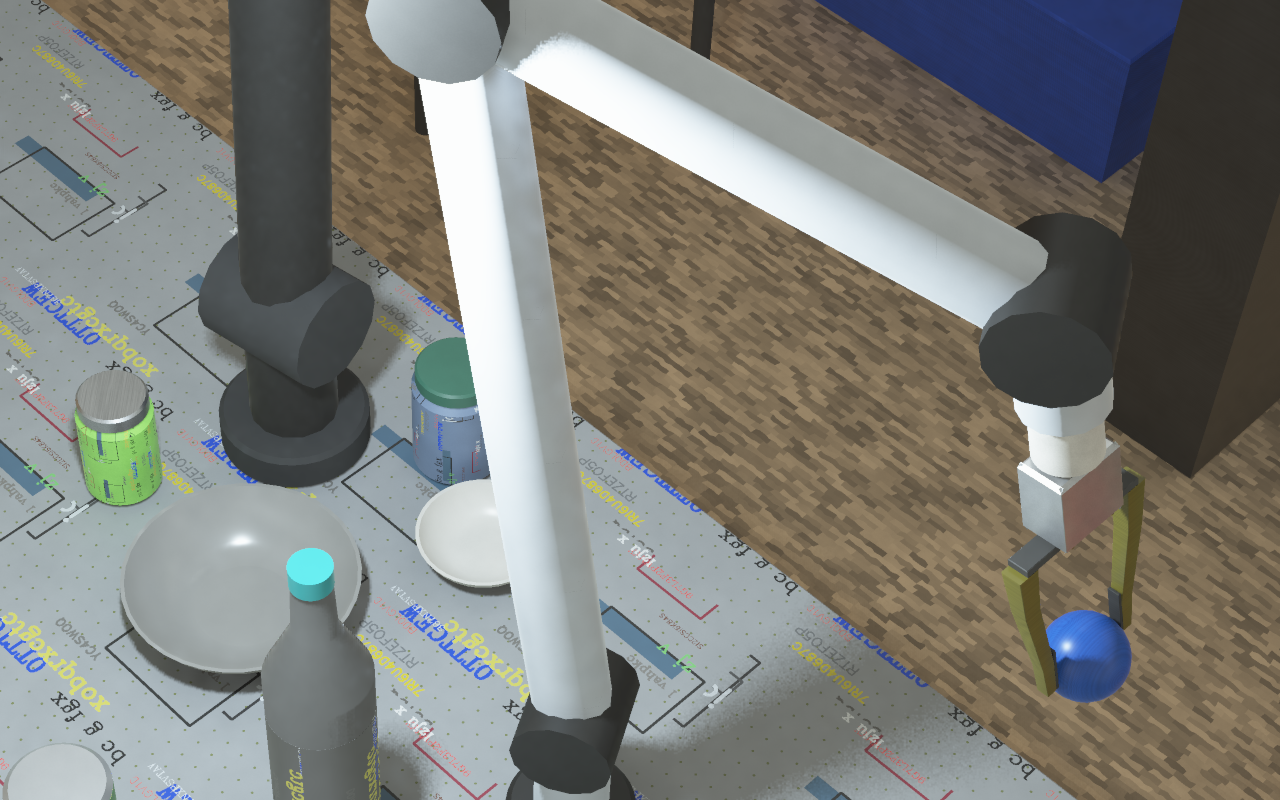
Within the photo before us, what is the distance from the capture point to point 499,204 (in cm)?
143.5

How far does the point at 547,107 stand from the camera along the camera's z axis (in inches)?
148.99

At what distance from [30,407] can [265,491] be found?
0.24m

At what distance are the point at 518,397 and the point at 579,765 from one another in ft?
1.14

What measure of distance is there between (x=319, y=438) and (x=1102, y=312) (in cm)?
88.4

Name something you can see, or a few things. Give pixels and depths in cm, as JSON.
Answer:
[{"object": "bowl", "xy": [463, 535], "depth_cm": 208.6}, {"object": "ball", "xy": [1089, 655], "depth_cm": 159.5}]

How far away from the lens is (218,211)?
2322 millimetres

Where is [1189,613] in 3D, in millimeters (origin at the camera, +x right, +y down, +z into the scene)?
(672, 261, 3226)

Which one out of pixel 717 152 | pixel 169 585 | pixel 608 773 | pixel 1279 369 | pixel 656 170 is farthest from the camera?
pixel 656 170

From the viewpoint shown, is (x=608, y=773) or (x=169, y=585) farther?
(x=169, y=585)

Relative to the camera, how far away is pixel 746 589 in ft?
6.79

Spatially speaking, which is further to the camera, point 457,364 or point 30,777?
point 457,364

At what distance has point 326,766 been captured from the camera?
5.861ft

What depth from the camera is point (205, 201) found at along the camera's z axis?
7.641 feet

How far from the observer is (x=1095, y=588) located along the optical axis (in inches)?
127.76

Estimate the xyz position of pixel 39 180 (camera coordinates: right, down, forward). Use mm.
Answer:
(-532, -194, 2337)

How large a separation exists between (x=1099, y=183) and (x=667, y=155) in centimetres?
244.6

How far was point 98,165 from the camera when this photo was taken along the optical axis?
2.35 meters
